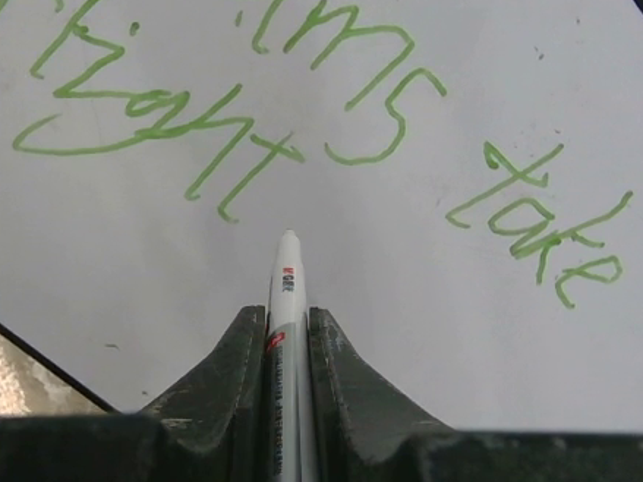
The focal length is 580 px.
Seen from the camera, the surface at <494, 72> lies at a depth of 8.1 inches.
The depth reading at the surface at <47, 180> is 9.1 inches.
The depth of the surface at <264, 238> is 9.4 inches.
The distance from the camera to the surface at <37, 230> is 9.5 inches.
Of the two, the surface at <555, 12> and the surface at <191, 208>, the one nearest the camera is the surface at <555, 12>.
